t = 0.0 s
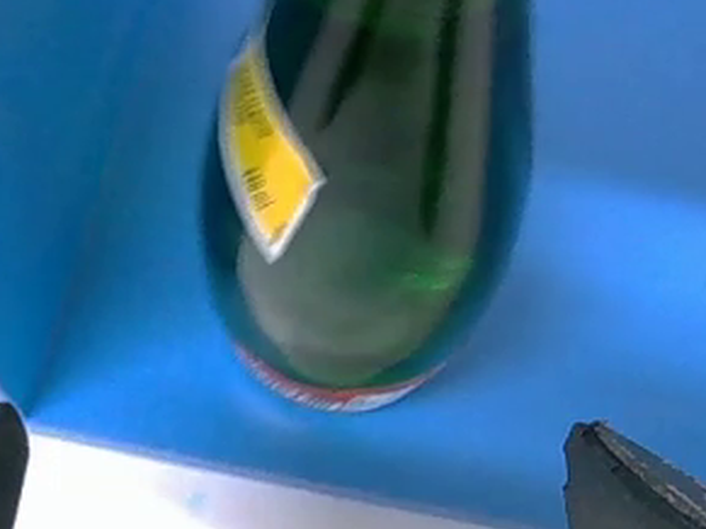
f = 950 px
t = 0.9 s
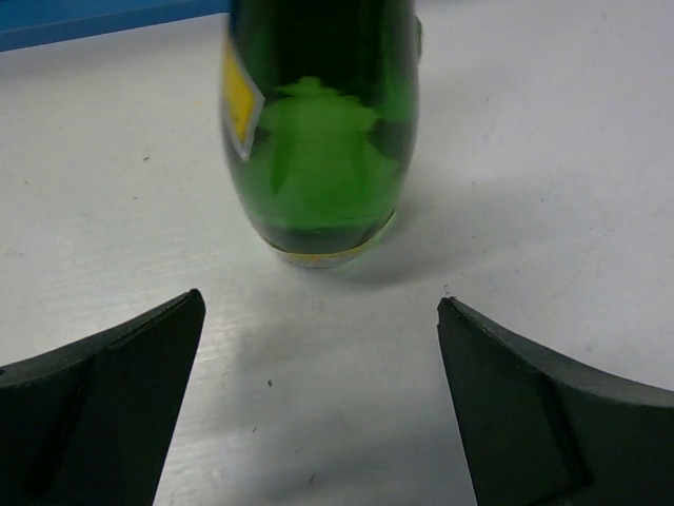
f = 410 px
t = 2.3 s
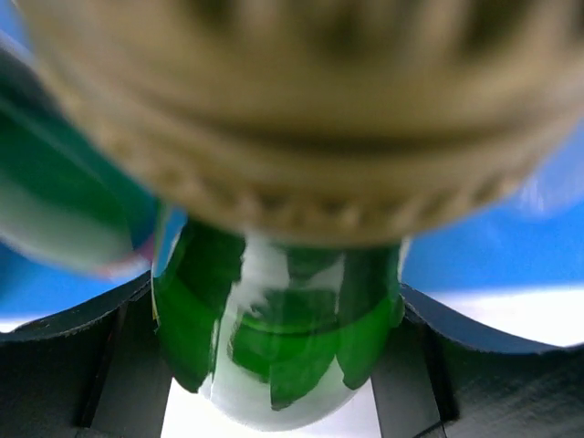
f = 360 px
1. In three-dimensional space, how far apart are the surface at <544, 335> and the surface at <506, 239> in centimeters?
6.1
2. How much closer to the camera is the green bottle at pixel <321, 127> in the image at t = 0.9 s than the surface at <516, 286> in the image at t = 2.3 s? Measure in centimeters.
12.0
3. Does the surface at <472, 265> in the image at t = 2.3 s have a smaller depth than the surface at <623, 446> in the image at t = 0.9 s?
No.
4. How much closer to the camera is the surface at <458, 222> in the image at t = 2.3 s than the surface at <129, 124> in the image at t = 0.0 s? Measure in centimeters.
5.7
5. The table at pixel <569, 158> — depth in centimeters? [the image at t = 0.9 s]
23.4
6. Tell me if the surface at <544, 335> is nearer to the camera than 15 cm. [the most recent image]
No.
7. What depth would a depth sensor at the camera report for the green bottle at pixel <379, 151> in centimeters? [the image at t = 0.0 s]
16.7
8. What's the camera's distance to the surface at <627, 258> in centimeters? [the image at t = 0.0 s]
28.8
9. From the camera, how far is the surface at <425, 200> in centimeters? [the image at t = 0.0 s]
17.7
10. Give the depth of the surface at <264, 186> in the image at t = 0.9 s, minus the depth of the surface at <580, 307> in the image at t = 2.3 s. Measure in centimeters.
-9.7
